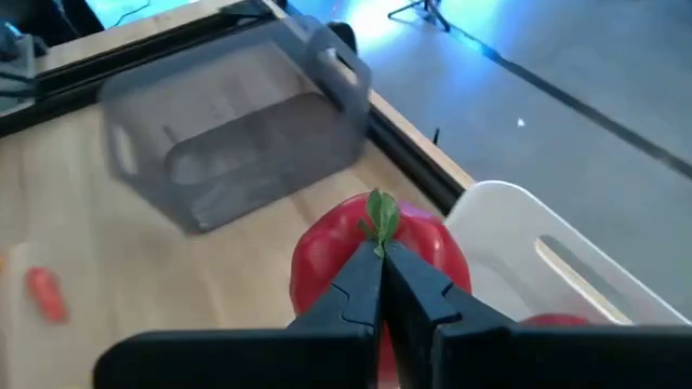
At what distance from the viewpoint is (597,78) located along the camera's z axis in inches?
67.18

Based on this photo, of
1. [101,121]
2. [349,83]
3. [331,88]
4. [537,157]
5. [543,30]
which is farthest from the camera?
[543,30]

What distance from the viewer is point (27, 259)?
0.289 m

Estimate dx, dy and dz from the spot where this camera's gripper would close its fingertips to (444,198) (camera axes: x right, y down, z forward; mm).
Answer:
(62, -17, 166)

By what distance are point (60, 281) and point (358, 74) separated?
28.7cm

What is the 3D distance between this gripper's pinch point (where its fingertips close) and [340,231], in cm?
1.7

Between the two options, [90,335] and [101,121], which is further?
[101,121]

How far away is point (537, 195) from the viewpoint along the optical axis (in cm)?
131.2

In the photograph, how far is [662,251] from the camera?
1.142m

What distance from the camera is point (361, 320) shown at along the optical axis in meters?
0.060

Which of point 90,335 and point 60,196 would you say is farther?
point 60,196

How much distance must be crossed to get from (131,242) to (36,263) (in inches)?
3.07

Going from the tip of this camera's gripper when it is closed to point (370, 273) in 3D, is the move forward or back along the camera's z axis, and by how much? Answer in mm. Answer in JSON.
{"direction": "back", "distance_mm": 30}

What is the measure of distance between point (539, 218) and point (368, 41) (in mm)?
2117

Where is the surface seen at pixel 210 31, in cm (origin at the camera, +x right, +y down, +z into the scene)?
(-19.4, -22.3, 47.3)

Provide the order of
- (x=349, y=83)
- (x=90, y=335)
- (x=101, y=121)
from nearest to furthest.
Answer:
(x=90, y=335)
(x=349, y=83)
(x=101, y=121)

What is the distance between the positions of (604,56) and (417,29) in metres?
1.007

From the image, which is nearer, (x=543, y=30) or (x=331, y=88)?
(x=331, y=88)

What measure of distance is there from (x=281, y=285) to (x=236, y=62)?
0.232 meters

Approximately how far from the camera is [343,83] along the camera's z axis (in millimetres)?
335

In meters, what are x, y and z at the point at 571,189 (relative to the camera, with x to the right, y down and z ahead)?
(0.826, -0.024, 1.317)

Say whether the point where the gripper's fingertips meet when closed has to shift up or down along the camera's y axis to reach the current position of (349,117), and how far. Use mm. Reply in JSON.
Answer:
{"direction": "up", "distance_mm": 80}

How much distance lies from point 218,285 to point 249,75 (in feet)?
0.774

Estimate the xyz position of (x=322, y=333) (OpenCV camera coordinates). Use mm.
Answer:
(-3, 14, 35)

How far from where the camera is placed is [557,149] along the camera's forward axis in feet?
4.733

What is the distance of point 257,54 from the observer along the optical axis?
14.10 inches

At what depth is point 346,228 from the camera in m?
0.114
